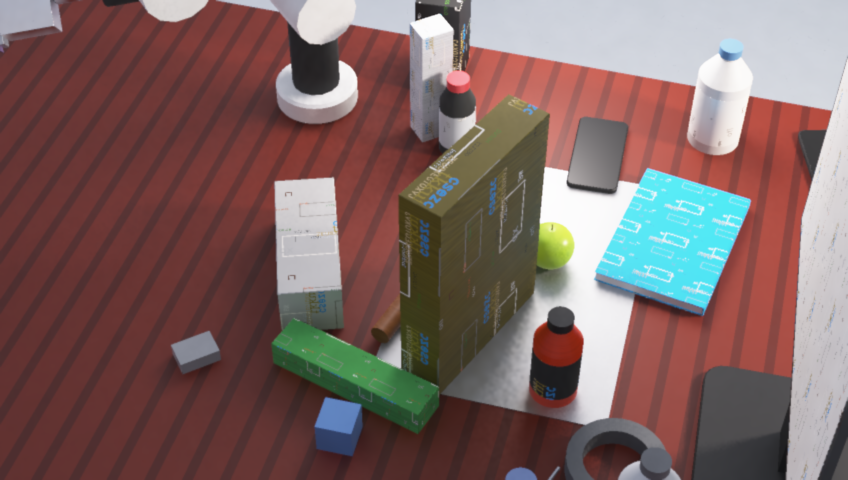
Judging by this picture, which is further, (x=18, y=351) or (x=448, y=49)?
(x=448, y=49)

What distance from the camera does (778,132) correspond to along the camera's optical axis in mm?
1893

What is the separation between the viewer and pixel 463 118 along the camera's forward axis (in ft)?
5.915

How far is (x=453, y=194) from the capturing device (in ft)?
4.545

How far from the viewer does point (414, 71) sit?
181.4 centimetres

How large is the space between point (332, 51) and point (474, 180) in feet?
1.726

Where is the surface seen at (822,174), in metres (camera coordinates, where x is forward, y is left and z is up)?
(1.460, -0.426, 0.070)

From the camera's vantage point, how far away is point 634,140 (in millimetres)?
1881

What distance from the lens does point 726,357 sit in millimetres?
1616

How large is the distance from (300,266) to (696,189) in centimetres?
54.1

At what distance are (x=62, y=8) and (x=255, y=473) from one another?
0.923m

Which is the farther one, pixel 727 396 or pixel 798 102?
pixel 798 102

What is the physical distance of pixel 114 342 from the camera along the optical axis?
1.631 metres

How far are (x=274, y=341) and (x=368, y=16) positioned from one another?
1778 millimetres

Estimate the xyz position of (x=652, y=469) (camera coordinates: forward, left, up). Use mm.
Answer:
(1317, -220, -221)

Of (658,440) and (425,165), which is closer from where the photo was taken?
(658,440)

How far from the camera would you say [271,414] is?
1558mm
